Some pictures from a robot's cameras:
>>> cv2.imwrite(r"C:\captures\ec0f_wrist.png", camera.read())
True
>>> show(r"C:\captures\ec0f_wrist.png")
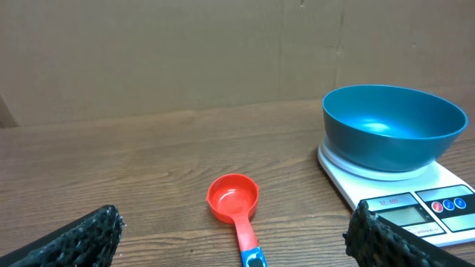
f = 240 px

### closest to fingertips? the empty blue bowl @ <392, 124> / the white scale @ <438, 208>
The white scale.

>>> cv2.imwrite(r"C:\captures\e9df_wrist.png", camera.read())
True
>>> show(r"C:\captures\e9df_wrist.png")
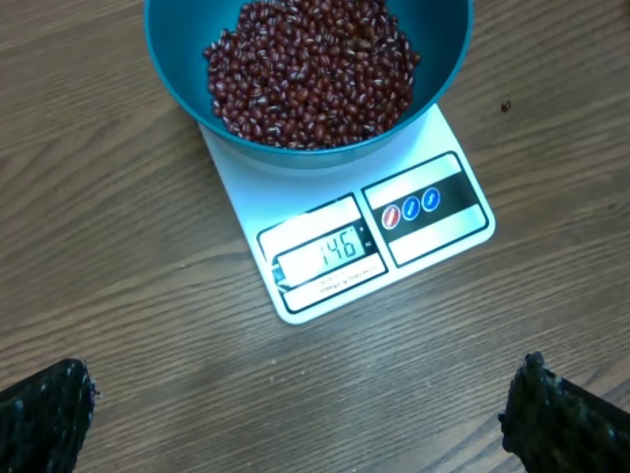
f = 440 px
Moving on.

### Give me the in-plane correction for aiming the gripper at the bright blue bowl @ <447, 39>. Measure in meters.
Right 0.078 metres, then up 0.060 metres.

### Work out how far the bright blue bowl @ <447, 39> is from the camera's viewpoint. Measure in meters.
Approximately 0.242 metres.

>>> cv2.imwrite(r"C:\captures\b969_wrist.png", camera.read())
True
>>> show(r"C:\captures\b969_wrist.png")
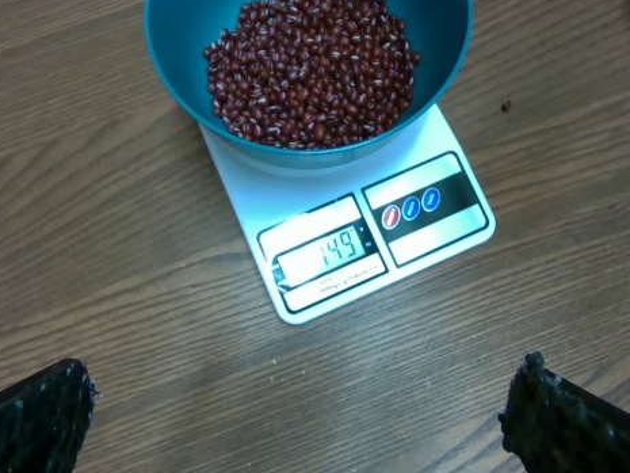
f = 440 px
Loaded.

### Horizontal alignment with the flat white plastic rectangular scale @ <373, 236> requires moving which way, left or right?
Right.

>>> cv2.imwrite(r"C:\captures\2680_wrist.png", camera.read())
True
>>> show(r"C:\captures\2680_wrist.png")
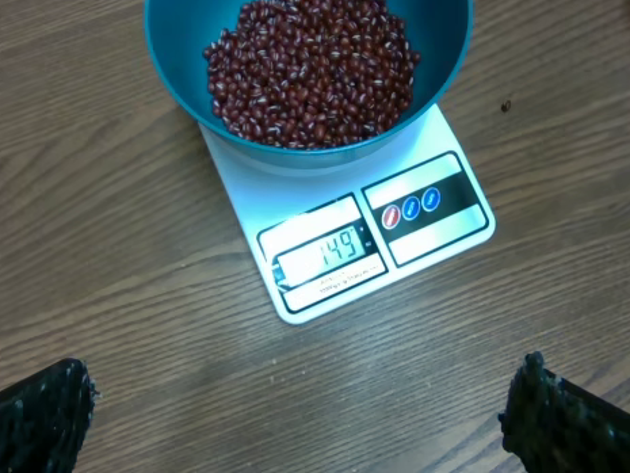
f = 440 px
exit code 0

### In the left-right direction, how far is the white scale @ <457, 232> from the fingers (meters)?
Right 0.097 metres.

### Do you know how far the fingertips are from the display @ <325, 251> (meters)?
Approximately 0.185 metres.

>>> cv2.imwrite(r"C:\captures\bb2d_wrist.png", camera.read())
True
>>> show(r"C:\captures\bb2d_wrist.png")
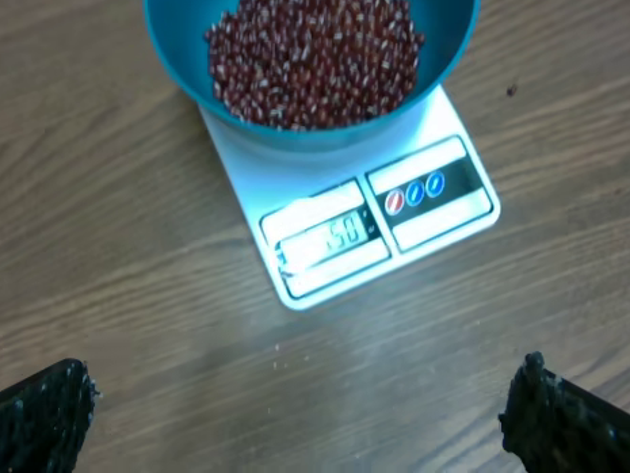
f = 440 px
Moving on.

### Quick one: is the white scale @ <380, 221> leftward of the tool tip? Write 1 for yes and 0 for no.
0

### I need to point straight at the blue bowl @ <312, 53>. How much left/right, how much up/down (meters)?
Right 0.003 metres, then up 0.052 metres.

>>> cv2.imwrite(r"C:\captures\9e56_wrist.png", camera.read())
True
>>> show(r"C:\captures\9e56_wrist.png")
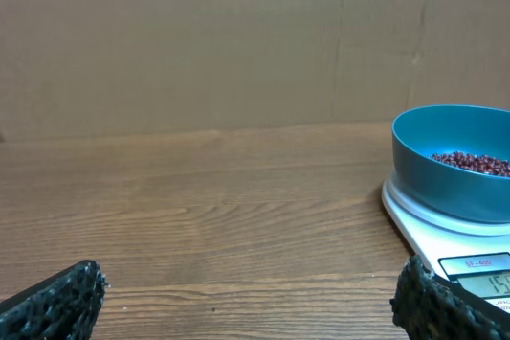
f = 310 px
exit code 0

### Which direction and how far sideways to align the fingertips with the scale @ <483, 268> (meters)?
Right 0.204 metres.

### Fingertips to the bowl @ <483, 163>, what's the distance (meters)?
Approximately 0.371 metres.

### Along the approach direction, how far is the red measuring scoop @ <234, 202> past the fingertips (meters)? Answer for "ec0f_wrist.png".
Approximately 0.171 metres.

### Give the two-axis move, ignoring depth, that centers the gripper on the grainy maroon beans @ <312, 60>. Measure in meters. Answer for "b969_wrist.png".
Right 0.003 metres, then up 0.048 metres.

